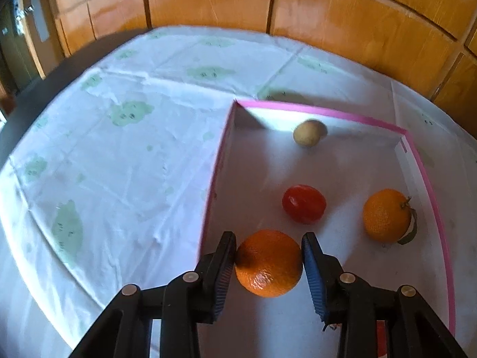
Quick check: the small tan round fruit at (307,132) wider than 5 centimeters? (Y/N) N
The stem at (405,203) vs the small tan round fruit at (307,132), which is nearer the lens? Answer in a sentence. Looking at the stem at (405,203) and the small tan round fruit at (307,132), the camera sits closer to the stem.
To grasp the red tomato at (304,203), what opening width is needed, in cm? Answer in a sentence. To grasp the red tomato at (304,203), the gripper must open about 3.1 centimeters.
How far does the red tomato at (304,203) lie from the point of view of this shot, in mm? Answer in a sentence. The distance between the lens and the red tomato at (304,203) is 138 millimeters.
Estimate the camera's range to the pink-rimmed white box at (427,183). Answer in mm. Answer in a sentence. The pink-rimmed white box at (427,183) appears at a camera distance of 157 millimeters.
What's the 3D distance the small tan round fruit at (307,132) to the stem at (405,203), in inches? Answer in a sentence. In the real scene, the small tan round fruit at (307,132) and the stem at (405,203) are separated by 4.0 inches, point to point.
